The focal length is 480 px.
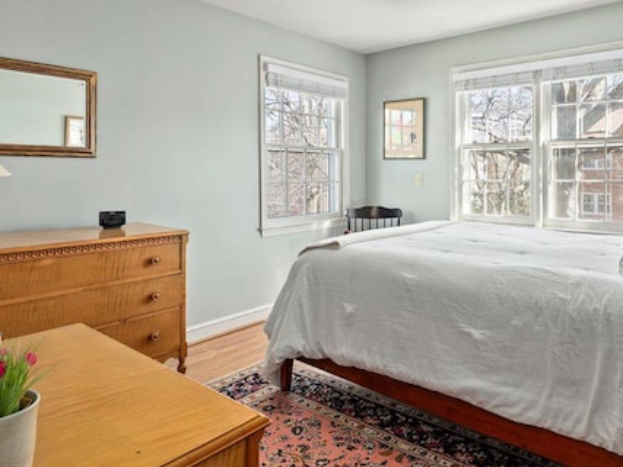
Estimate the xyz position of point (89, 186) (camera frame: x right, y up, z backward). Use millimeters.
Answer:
(-1378, 302, -3188)

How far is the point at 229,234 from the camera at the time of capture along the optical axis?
3984 millimetres

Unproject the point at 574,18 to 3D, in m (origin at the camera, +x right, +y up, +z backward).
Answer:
(2.10, 1.72, -3.61)

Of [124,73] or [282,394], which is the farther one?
[124,73]

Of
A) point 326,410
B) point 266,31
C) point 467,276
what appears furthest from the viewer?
point 266,31

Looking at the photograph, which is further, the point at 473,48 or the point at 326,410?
the point at 473,48

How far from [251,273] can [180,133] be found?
1288 millimetres

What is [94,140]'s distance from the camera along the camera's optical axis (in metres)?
3.17

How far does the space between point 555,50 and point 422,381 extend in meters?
3.08

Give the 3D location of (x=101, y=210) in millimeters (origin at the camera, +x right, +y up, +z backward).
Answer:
(-1328, 149, -3241)

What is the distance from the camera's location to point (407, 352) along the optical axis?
2185mm

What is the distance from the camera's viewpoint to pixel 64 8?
9.92 ft

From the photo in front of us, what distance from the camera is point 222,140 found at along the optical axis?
12.7ft

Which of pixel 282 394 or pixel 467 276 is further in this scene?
pixel 282 394

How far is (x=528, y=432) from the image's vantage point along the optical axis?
6.02ft

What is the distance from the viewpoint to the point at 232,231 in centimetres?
400

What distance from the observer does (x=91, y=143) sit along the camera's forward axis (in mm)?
3156

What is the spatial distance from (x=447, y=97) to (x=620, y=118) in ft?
5.03

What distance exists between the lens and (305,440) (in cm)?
226

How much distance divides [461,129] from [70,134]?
3242mm

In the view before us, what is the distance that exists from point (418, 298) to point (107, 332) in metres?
1.71

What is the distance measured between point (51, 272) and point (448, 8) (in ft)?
10.6

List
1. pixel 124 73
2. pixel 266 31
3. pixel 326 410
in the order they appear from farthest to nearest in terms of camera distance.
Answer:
pixel 266 31, pixel 124 73, pixel 326 410
